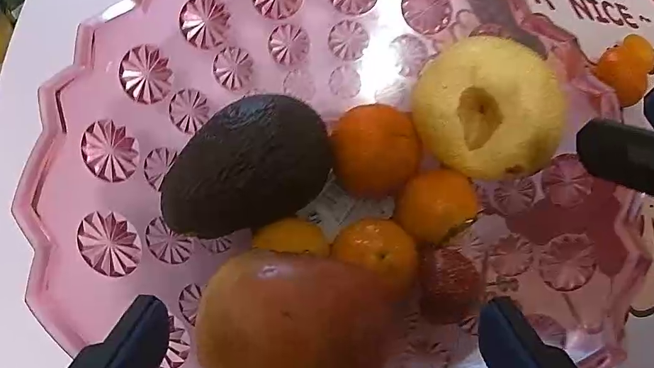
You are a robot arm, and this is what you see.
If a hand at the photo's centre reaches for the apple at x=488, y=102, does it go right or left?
Right

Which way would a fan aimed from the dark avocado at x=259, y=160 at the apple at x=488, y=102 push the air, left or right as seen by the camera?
Right

